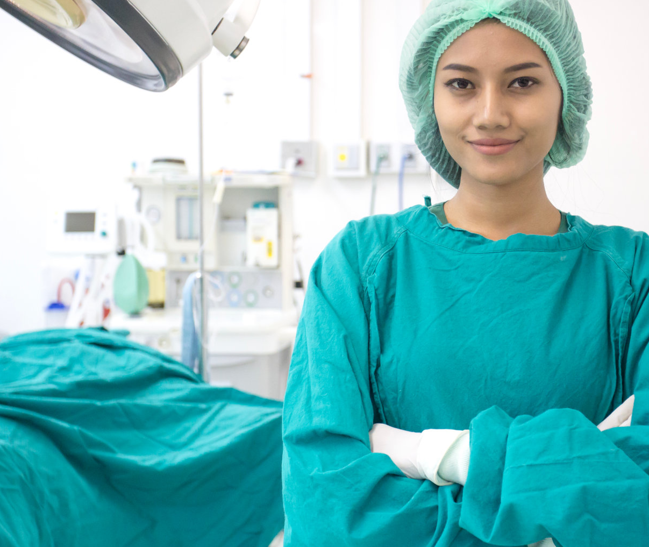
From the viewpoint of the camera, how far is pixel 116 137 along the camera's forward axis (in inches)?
129

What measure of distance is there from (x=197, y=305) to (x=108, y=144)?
67.8 inches

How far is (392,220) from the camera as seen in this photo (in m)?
0.92

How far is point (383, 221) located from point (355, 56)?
2352 mm

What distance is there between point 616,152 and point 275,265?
1286mm

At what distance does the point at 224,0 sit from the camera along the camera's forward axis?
582mm

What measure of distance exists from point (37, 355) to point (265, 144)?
5.86 feet

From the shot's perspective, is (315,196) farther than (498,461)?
Yes

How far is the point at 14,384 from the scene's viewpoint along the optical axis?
1.46 metres

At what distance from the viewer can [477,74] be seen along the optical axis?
0.81 m

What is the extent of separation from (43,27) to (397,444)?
565mm

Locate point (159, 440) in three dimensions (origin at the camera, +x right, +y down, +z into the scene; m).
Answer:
(-0.35, 0.36, 1.48)

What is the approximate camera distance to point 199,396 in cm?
166

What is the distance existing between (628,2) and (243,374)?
1889mm

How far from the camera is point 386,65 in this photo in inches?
122

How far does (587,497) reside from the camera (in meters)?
0.65

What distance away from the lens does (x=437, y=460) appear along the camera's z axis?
0.72 m

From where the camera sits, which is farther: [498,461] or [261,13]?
[261,13]

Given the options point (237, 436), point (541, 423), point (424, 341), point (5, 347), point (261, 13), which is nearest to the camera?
point (541, 423)

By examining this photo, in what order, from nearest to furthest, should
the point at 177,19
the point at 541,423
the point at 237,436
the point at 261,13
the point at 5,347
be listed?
the point at 177,19, the point at 541,423, the point at 237,436, the point at 5,347, the point at 261,13

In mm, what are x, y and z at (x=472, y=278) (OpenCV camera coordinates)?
(182, 6, 859)

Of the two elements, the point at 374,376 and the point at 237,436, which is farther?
the point at 237,436

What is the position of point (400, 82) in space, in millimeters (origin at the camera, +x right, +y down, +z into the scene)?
(103, -260, 941)
